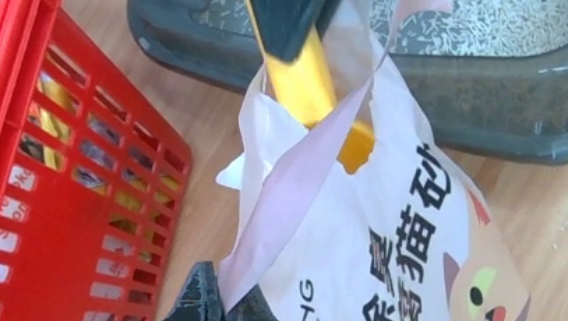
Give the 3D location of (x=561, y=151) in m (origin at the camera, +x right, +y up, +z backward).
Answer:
(0.146, 0.004, -0.333)

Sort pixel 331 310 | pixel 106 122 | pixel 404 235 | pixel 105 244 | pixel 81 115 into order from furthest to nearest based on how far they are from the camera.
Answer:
pixel 105 244 > pixel 106 122 > pixel 81 115 > pixel 404 235 > pixel 331 310

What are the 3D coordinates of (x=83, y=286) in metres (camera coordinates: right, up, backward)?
(-0.118, -0.074, -0.341)

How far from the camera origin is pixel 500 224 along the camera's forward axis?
1.304ft

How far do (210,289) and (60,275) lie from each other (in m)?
0.22

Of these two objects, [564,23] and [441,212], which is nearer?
[441,212]

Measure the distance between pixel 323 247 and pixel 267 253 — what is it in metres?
0.04

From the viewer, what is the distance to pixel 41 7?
261 mm

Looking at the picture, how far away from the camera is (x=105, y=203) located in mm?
351

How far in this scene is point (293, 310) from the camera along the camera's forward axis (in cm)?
16.3

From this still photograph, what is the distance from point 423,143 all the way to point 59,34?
17.6cm

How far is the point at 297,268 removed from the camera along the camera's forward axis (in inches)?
6.64

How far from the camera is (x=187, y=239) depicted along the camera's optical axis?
0.46 meters

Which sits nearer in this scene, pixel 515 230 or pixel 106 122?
pixel 106 122

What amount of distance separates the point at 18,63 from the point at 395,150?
6.22 inches

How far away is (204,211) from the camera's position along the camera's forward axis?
46.4 centimetres

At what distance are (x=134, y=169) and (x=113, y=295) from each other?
8.3cm

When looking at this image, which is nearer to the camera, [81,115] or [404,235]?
[404,235]

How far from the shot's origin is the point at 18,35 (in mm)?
248

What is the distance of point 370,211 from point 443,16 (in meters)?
0.27

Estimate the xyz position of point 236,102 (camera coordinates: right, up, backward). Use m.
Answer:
(-0.038, 0.045, -0.480)

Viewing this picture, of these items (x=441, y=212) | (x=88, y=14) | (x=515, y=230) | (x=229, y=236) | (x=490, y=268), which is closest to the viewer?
(x=441, y=212)

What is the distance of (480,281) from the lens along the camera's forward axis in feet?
0.91
